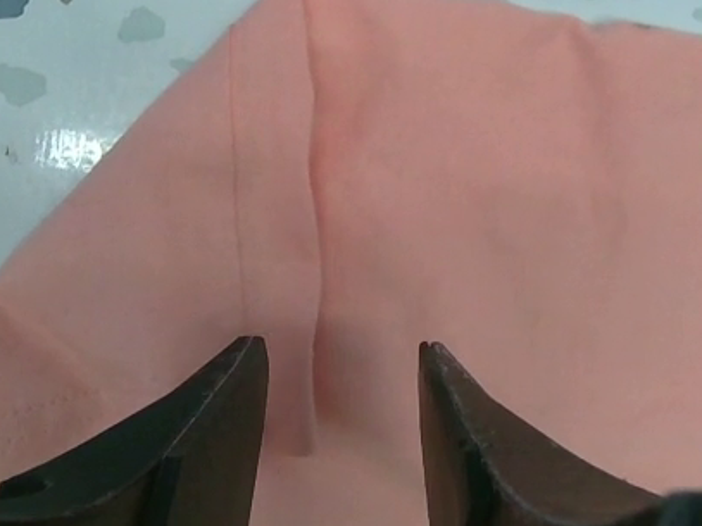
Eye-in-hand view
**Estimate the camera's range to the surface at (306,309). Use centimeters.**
18 cm

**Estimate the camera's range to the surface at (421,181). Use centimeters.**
18 cm

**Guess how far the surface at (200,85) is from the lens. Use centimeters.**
18 cm

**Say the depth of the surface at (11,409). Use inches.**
7 in

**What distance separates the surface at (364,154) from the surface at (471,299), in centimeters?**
5 cm

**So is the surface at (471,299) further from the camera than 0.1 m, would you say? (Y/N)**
Y

